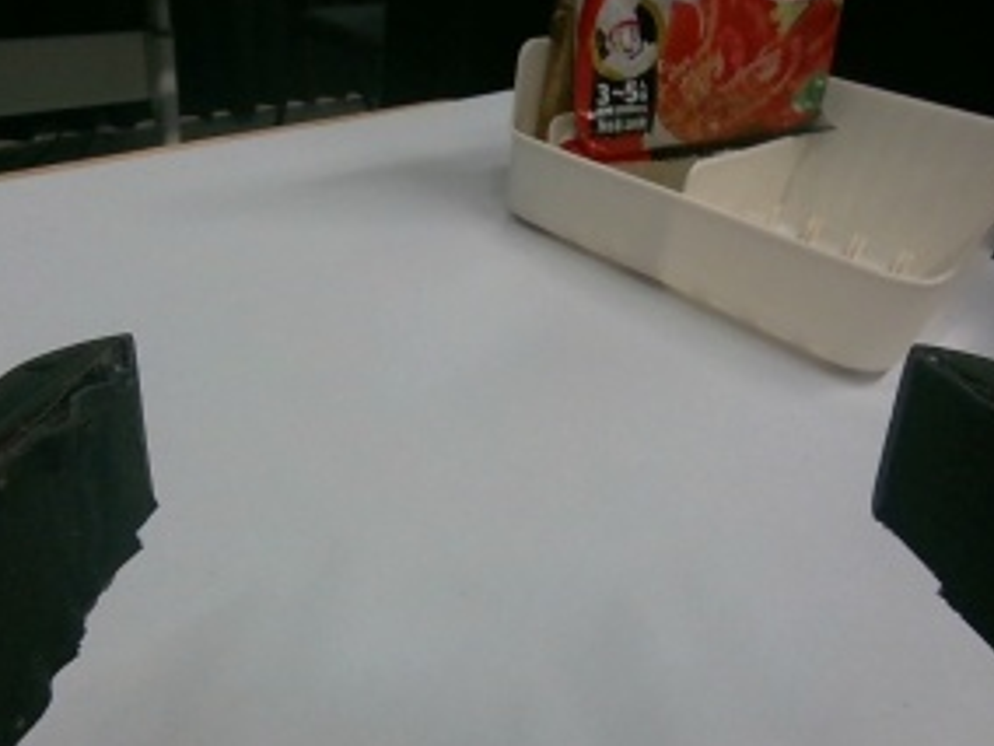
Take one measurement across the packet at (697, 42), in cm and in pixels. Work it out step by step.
Real span ≈ 14.3 cm
Edge pixels: (554, 42), (834, 42)
Span in pixels = 834 - 554 = 280 px
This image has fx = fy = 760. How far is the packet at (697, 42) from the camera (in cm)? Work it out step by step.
Distance from the camera = focal length · real span / span in pixels = 760 · 14.3 / 280 = 38.8 cm
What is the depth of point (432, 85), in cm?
150.2
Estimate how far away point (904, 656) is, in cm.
20.8
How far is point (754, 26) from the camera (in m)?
0.37
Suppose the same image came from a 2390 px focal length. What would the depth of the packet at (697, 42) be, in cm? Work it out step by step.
Distance from the camera = focal length · real span / span in pixels = 2390 · 14.3 / 280 = 122.1 cm
